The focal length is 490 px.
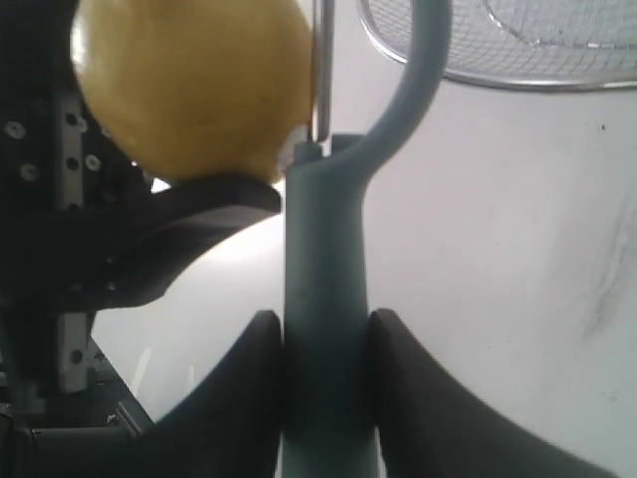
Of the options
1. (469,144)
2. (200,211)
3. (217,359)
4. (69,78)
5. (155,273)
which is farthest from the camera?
(217,359)

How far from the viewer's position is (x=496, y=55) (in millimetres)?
276

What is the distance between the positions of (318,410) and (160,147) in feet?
0.226

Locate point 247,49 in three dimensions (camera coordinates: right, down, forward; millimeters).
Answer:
(-16, -39, 114)

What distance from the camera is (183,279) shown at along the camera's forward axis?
505 millimetres

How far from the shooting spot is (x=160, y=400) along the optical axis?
18.67 inches

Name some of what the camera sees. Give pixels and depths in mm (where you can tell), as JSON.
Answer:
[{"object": "lemon", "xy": [194, 84], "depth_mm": 112}, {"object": "peeler", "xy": [327, 300], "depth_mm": 102}, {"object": "wire mesh basket", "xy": [518, 51]}]

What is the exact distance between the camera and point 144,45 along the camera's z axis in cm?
11.0

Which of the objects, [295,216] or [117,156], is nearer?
[295,216]

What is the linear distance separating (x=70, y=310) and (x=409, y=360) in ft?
0.357

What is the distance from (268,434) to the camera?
0.098 metres

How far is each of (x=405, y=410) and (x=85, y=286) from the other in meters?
0.103

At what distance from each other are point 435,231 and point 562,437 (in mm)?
121

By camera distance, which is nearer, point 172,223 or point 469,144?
point 172,223

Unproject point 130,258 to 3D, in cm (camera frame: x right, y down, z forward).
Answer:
(-5.0, 1.1, 13.4)

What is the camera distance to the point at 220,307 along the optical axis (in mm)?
441

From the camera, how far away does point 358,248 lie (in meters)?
0.109

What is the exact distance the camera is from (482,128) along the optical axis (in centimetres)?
28.6
